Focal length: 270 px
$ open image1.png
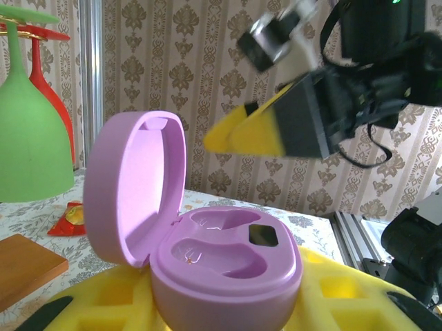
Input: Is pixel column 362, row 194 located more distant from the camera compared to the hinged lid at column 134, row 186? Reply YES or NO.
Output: YES
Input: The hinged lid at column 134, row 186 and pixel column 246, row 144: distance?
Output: about 4.7 inches
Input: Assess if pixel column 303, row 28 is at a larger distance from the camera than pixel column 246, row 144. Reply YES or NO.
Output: YES
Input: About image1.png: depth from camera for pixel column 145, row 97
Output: about 29.5 inches
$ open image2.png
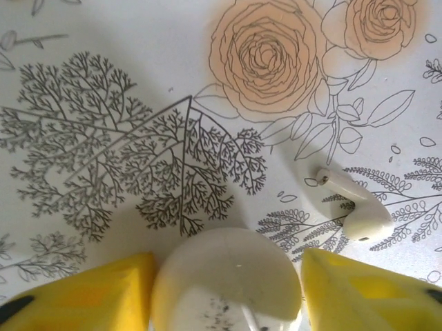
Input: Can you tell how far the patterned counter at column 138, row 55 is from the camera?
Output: about 3.3 inches
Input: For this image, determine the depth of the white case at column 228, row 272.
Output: about 3.1 inches
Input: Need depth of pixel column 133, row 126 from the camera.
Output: about 3.4 inches
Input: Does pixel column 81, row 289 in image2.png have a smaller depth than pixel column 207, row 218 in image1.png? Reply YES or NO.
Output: YES
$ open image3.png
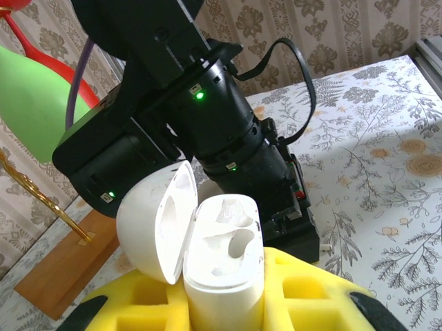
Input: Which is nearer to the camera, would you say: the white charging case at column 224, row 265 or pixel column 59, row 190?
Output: the white charging case at column 224, row 265
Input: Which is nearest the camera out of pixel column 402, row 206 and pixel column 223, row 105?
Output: pixel column 223, row 105
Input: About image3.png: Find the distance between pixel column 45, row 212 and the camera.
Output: about 22.2 inches
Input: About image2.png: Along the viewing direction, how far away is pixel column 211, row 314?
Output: about 3.0 inches
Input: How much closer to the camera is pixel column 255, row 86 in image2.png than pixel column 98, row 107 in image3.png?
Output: 3.3 inches
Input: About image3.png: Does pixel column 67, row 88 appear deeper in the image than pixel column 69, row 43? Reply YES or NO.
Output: NO
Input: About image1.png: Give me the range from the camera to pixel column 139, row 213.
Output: about 3.3 inches
